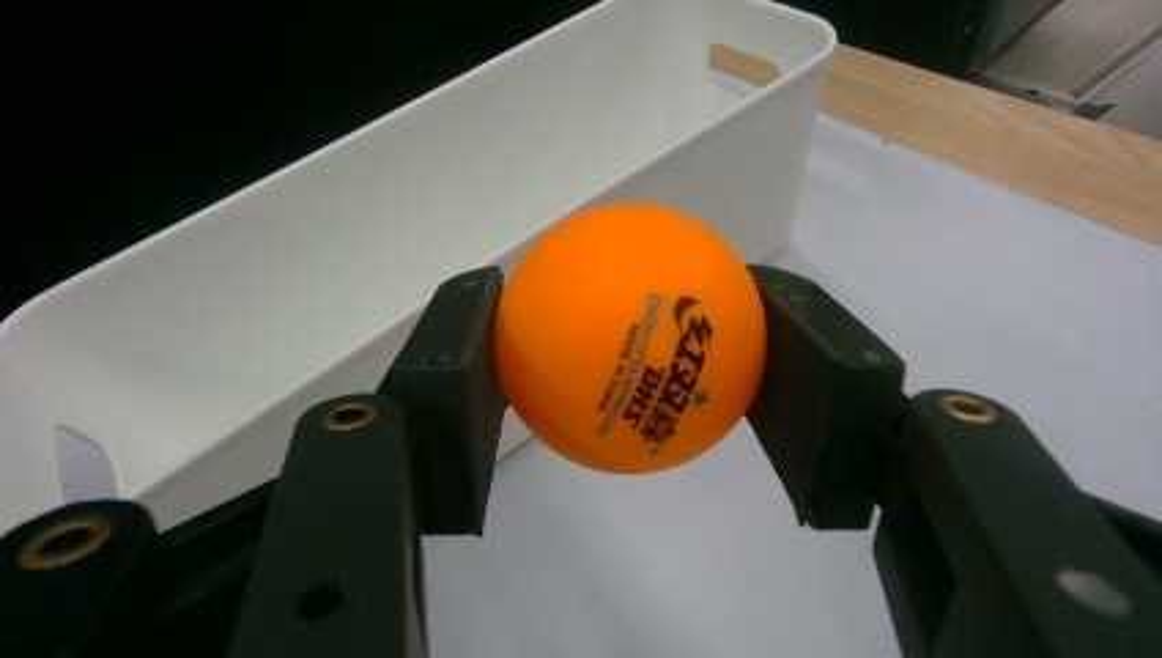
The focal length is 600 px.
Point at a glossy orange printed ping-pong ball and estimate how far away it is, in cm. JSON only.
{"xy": [631, 324], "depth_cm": 8.2}
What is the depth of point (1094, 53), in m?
1.46
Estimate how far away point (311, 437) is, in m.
0.07
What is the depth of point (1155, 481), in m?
0.18
